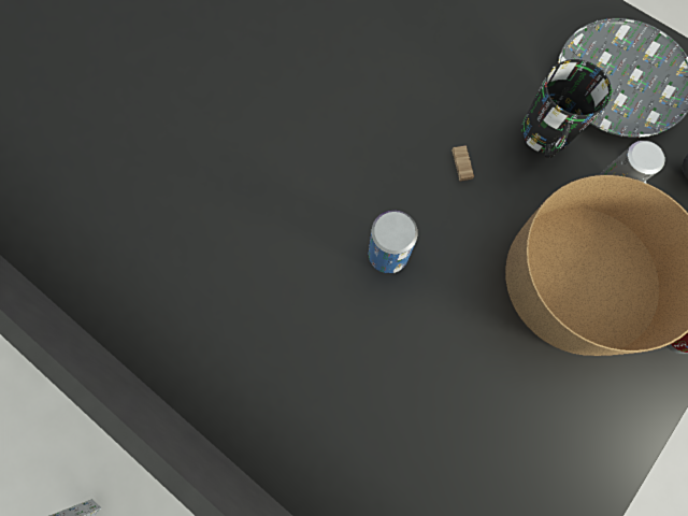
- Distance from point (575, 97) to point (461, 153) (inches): 8.2 in
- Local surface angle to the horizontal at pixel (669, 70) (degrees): 16 deg
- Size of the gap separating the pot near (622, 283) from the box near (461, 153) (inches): 4.6 in
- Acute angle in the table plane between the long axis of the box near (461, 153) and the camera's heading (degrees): 8 deg
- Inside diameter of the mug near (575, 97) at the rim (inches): 3.8 in
